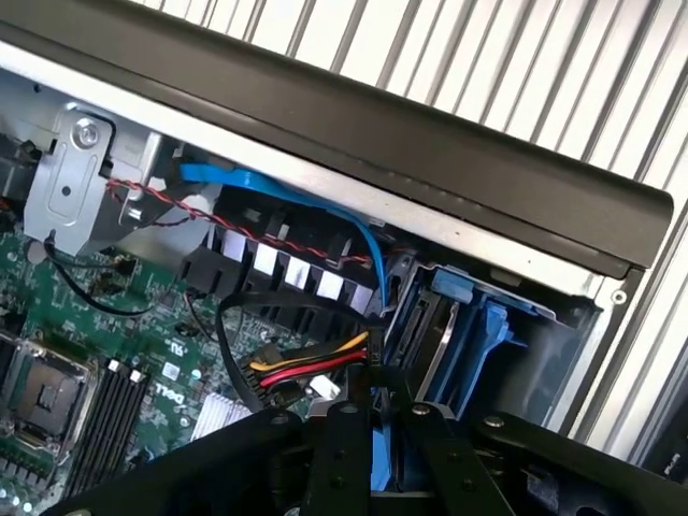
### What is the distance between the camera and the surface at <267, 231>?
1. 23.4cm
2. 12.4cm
1.

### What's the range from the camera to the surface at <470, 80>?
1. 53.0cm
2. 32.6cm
2.

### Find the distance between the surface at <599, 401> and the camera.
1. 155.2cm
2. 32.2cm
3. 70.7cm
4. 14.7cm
2.

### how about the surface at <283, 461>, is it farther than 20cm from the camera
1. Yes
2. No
2.

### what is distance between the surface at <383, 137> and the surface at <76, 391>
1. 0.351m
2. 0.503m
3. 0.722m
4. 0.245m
1.

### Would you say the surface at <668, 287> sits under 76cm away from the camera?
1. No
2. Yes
2.

